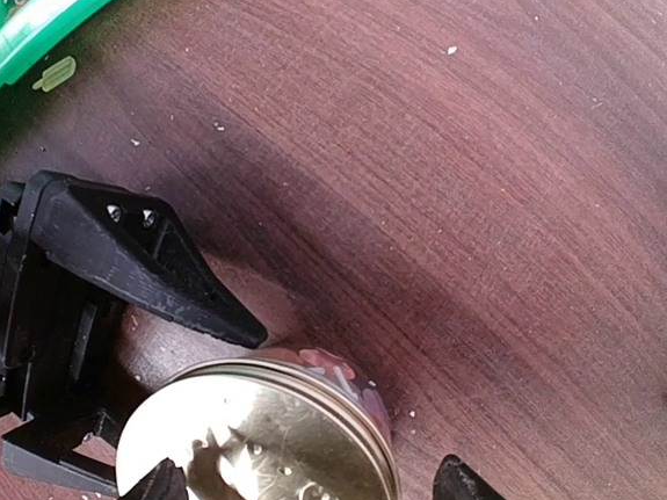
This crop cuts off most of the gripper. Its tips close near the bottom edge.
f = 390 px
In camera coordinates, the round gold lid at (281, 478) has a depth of nine centimetres.
